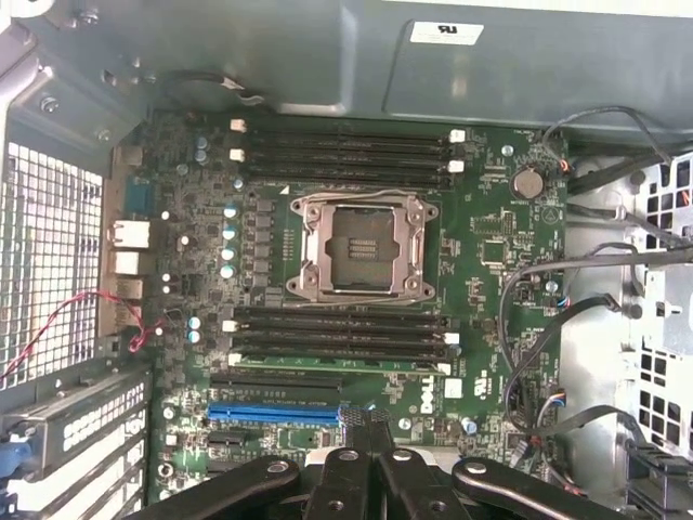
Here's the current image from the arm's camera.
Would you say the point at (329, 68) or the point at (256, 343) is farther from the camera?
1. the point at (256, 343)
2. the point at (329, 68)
1. the point at (256, 343)
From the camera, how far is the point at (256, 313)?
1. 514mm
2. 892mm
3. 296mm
3. 296mm
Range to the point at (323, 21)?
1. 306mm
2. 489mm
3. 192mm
3. 192mm
